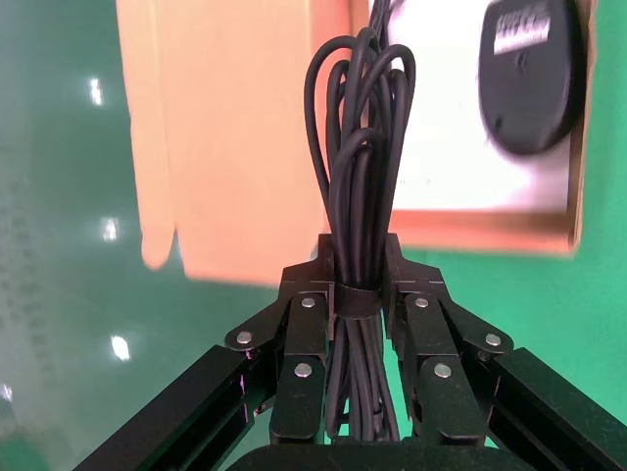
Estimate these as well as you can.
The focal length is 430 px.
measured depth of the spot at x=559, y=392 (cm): 9
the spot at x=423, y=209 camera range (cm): 32
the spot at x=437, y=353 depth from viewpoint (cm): 10
